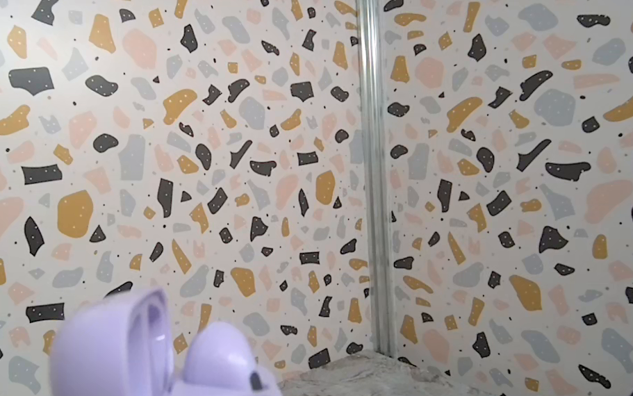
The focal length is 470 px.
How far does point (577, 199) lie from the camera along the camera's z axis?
81.8cm

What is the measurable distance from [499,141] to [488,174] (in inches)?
2.22

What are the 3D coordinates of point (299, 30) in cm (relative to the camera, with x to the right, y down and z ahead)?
(-4.1, -30.0, 91.2)

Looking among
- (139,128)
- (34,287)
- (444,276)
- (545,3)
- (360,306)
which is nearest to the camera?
(34,287)

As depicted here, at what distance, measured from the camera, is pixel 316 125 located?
94.9 centimetres

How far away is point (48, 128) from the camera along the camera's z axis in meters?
0.597

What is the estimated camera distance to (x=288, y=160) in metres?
0.903

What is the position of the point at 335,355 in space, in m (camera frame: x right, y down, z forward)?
(0.028, 0.307, 1.000)

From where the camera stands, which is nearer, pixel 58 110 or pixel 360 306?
pixel 58 110

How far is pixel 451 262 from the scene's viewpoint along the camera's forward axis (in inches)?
37.91

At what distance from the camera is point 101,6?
643 mm

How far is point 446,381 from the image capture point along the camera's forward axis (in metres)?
0.885

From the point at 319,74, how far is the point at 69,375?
3.009 feet

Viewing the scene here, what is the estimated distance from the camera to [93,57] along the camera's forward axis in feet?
2.089

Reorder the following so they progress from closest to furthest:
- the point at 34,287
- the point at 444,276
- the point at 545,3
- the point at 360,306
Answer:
the point at 34,287 < the point at 545,3 < the point at 444,276 < the point at 360,306

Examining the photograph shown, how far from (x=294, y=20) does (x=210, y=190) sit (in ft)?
1.156

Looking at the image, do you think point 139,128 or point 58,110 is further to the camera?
point 139,128

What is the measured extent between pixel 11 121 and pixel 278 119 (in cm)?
46.5

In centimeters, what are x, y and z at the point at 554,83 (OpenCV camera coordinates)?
(35.8, -16.8, 82.9)

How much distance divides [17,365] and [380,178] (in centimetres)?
75.6

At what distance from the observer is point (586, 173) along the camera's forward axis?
0.810m

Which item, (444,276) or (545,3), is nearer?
(545,3)

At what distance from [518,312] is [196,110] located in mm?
635
